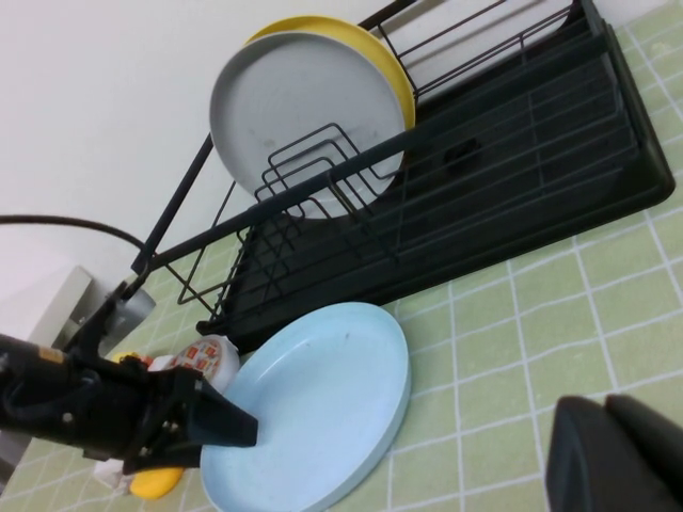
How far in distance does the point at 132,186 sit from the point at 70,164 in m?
0.081

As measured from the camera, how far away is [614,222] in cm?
41.2

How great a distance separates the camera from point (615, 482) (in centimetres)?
8.6

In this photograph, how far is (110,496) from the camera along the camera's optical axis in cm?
49.4

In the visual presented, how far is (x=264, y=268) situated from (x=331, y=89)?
6.40 inches

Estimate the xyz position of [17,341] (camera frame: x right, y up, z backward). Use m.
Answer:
(-0.193, -0.047, -0.397)

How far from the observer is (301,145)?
22.99 inches

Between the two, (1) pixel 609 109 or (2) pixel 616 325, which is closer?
(2) pixel 616 325

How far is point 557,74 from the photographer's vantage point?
0.365m

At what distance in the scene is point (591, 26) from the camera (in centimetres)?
45.4

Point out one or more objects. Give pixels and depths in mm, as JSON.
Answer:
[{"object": "plate", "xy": [319, 412], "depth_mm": 435}, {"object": "rack", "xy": [481, 203], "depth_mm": 473}]

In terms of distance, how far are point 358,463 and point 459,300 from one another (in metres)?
0.130

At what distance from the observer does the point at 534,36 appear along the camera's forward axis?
24.04 inches

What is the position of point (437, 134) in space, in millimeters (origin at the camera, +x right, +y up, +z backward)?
(65, 81, -400)

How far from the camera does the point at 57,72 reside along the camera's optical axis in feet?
2.463

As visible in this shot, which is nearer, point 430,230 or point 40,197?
point 430,230

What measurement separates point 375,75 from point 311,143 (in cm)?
9.2

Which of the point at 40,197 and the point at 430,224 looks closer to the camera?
the point at 430,224
